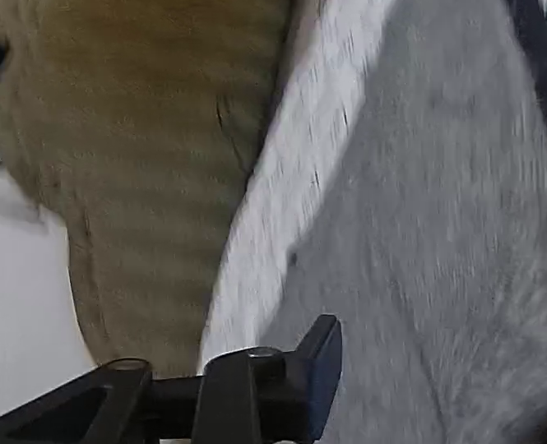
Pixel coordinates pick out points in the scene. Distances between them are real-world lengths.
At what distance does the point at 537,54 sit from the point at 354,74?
0.265m

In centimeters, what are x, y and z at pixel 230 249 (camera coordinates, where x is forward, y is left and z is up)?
(79.6, 5.6, -3.5)

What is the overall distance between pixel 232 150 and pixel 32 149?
1.279ft

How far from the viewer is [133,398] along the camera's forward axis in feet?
0.285

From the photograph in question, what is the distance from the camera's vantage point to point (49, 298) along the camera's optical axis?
113.8 cm

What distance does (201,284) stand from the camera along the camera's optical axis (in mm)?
1136

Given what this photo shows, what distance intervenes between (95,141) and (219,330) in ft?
1.657

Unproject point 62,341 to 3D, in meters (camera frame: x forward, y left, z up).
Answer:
(1.132, 0.413, -0.228)

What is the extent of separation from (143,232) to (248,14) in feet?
1.562

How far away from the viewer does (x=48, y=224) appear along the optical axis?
1.156 metres

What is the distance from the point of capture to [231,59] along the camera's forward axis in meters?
1.186

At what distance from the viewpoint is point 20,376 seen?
1116 mm

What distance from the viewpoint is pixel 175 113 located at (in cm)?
115.7

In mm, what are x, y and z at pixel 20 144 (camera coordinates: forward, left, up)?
(1110, 490, 140)

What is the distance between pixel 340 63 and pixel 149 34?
792 millimetres

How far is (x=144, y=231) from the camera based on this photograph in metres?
1.129

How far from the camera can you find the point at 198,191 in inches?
45.39

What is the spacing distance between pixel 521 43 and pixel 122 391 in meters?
0.151
